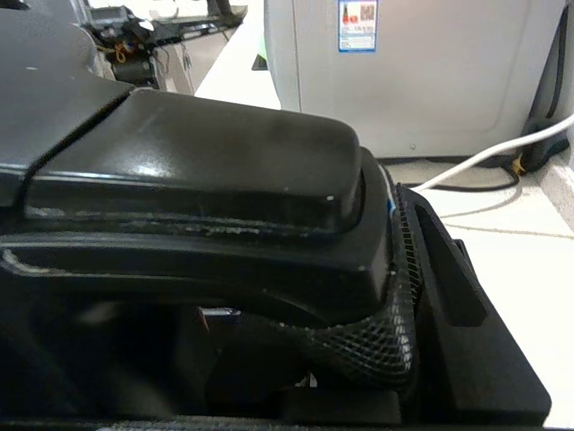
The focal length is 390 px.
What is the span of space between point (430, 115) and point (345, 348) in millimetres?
513

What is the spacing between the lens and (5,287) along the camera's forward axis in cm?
6.3

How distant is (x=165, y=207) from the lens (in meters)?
0.06

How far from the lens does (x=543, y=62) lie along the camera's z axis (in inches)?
18.59

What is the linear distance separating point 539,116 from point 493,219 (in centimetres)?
17.8

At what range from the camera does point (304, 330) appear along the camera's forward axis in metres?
0.07

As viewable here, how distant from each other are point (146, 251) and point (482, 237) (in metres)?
0.47

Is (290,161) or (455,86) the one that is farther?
(455,86)

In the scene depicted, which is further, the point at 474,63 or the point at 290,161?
the point at 474,63

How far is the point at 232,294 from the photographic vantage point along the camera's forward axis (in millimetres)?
63

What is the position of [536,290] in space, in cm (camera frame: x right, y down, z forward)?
(27.1, 8.1, 39.0)

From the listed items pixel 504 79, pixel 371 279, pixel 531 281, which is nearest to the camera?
pixel 371 279

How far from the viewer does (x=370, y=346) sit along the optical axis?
0.07m

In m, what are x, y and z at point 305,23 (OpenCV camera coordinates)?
(0.022, -0.227, 0.455)

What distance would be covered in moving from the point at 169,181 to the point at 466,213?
1.625ft

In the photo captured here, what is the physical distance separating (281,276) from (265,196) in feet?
0.04

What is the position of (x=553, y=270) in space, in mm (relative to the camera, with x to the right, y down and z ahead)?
(304, 63, 405)

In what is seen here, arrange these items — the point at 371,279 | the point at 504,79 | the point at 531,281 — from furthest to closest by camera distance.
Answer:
1. the point at 504,79
2. the point at 531,281
3. the point at 371,279

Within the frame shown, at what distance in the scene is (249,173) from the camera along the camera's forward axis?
67 mm

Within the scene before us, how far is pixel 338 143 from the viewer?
0.08 metres

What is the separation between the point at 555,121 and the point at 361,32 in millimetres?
293

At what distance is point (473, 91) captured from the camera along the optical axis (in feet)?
1.62

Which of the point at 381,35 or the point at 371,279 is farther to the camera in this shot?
the point at 381,35
